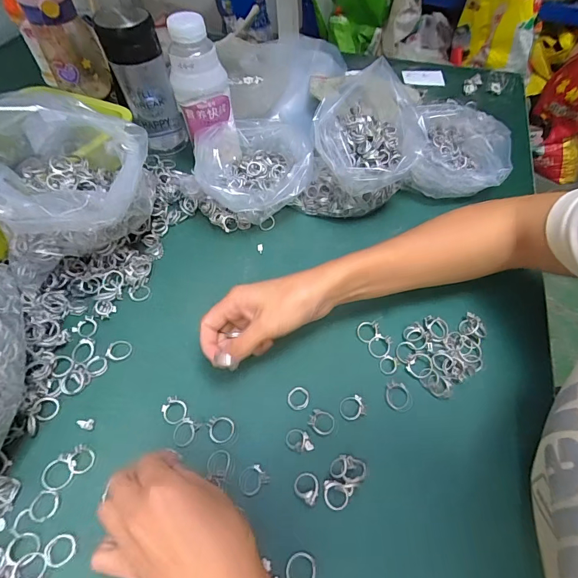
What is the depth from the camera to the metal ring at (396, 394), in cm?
36.2
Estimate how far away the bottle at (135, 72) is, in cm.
52.8
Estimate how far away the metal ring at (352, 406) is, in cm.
35.5
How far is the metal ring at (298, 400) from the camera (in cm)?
36.1
